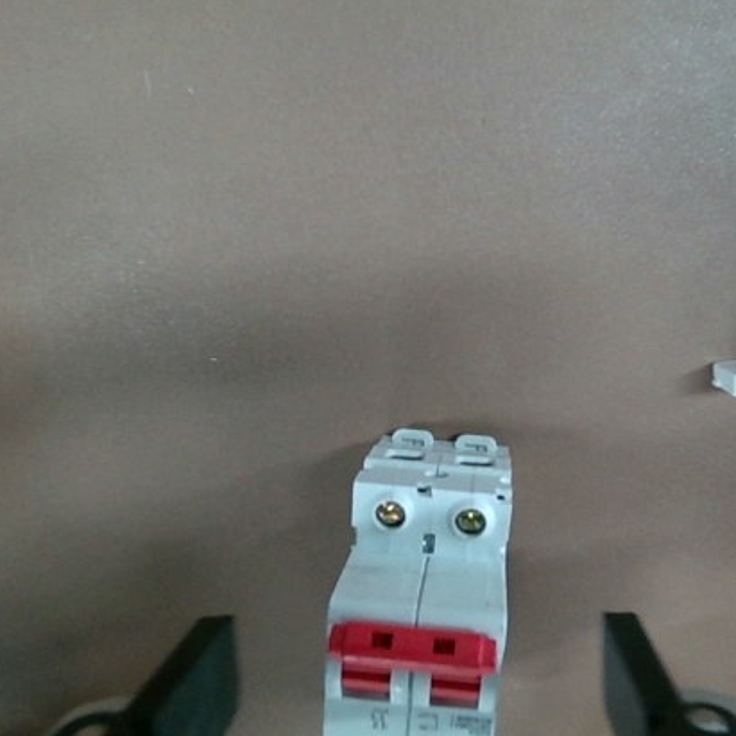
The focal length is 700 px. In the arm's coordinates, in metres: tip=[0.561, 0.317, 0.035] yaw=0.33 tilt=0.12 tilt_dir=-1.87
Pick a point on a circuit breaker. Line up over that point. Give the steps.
Circuit breaker: pixel (418, 609)
Where the gripper would land: (418, 633)
Error right in the picture ≈ 0.004 m
Error up in the picture ≈ 0.021 m
Picture right, in the arm's axes = (cos(yaw), sin(yaw)) = (cos(0.33), sin(0.33)) = (0.946, 0.324)
Picture up, in the arm's axes = (-sin(yaw), cos(yaw)) = (-0.324, 0.946)
Move = error right × picture right + error up × picture up = 0.004 × (0.946, 0.324) + 0.021 × (-0.324, 0.946) = (-0.003, 0.021) m
New position = tip + move = (0.561, 0.317) + (-0.003, 0.021) = (0.558, 0.338) m
Distance to move = √((-0.003)² + 0.021²) = 0.021 m
Already lined up (within 0.02 m)? 0.021 ≥ 0.02, so no
